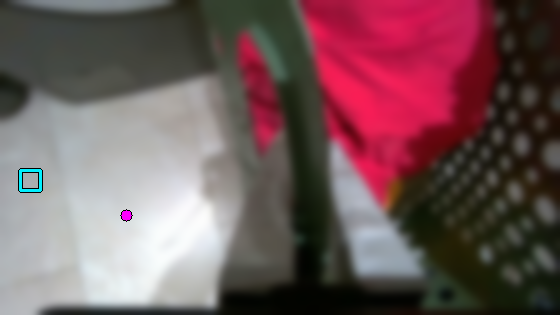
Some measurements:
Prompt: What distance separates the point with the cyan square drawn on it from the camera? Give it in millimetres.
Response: Looks like 697 millimeters.

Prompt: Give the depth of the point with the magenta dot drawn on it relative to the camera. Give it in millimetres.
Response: Looks like 711 millimeters.

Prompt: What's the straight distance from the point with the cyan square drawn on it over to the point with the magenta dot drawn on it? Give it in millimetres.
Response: Approximately 247 millimeters.

